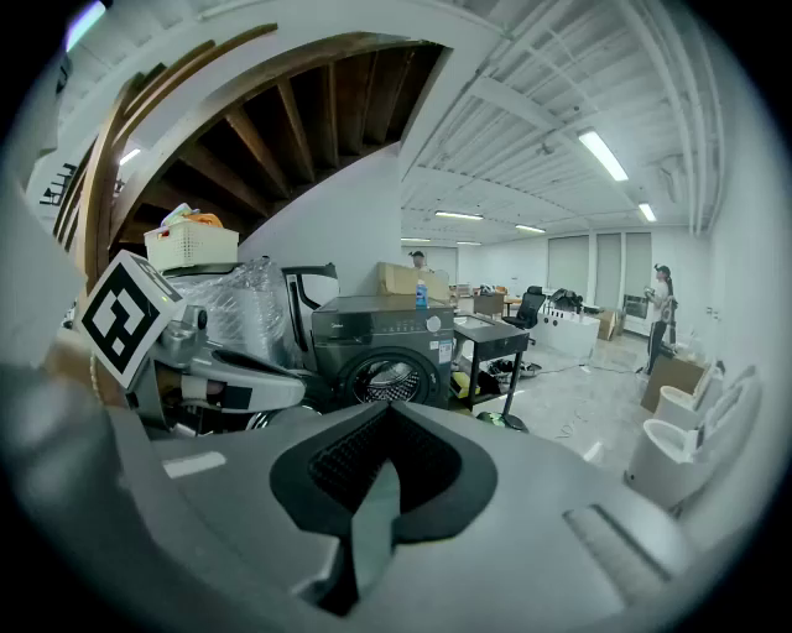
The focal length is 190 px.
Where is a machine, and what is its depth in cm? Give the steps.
Pixel: (378, 352)
Endpoints: (314, 348), (450, 350)
Apparent size = sqrt((450 - 314)^2 + (350 - 348)^2) = 136 px
Physical size ≈ 55.8 cm
Depth = focal length * physical size / apparent size = 190 * 55.8 / 136 = 78.0 cm
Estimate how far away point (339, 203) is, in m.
1.624
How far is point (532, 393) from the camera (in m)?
1.665
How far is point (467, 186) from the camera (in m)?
2.759
